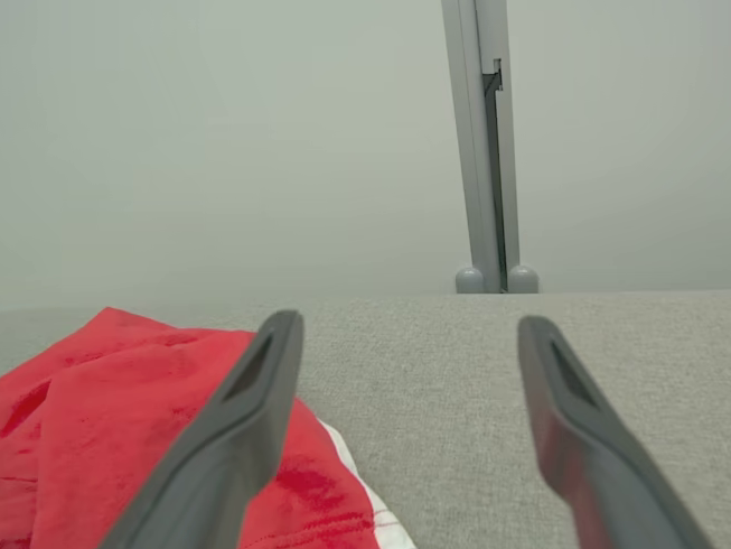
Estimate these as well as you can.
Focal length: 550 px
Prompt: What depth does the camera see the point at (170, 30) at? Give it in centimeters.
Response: About 70.2 cm.

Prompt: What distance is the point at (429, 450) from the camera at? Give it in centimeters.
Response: About 28.1 cm.

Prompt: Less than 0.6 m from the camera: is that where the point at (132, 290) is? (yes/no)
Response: No.

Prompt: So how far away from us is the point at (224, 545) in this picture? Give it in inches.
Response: About 2.8 in.

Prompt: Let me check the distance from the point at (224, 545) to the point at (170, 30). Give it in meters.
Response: About 0.747 m.

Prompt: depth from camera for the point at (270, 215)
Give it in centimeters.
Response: About 78.3 cm.

